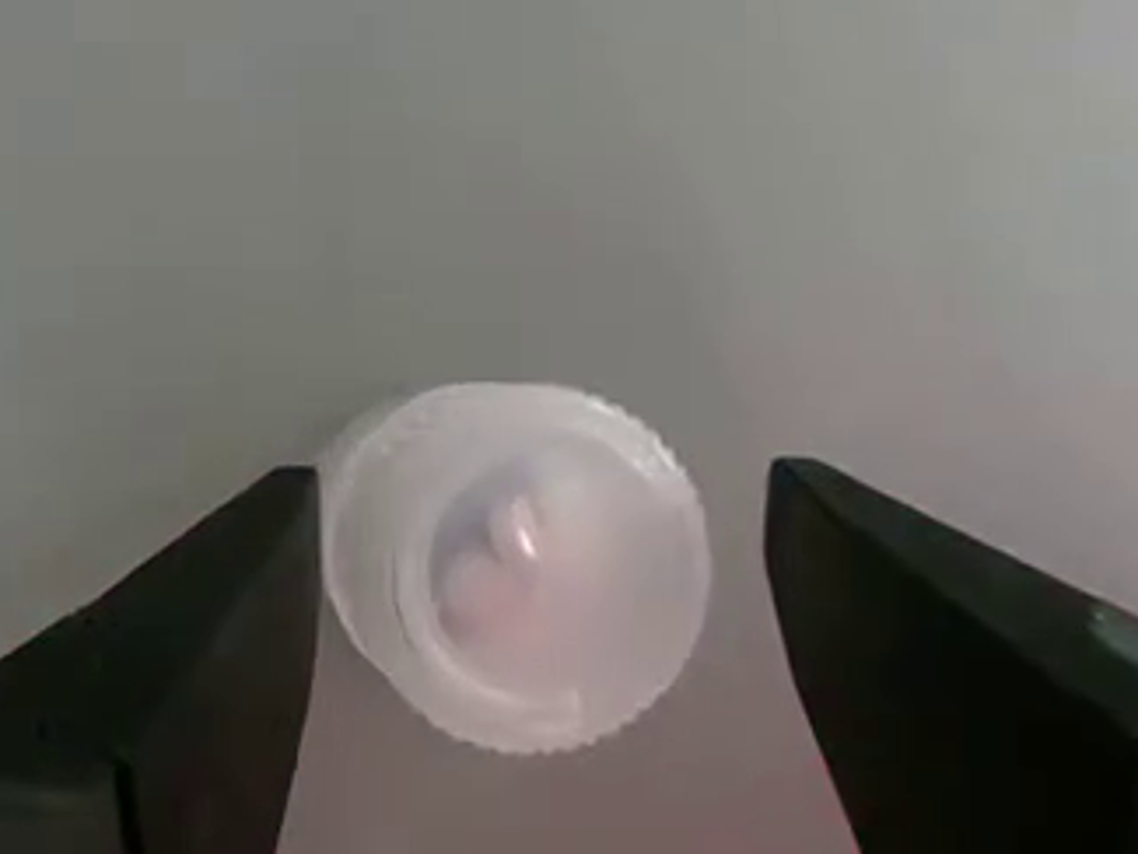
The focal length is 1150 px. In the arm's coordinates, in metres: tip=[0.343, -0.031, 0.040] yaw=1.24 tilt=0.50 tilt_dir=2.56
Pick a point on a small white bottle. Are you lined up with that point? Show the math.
Small white bottle: pixel (512, 565)
Spot straight below the gripper: (570, 521)
Gap right in the picture ≈ -0.008 m
Gap up in the picture ≈ -0.003 m
Picture right, in the arm's axes = (cos(yaw), sin(yaw)) = (cos(1.24), sin(1.24)) = (0.325, 0.946)
Picture up, in the arm's axes = (-sin(yaw), cos(yaw)) = (-0.946, 0.325)
Move = gap right × picture right + gap up × picture up = -0.008 × (0.325, 0.946) + (-0.003) × (-0.946, 0.325) = (0.000, -0.009) m
New position = tip + move = (0.343, -0.031) + (0.000, -0.009) = (0.343, -0.040) m
Distance to move = √(0.000² + (-0.009)²) = 0.009 m
Lined up (within 0.02 m)? 0.009 < 0.02, so yes
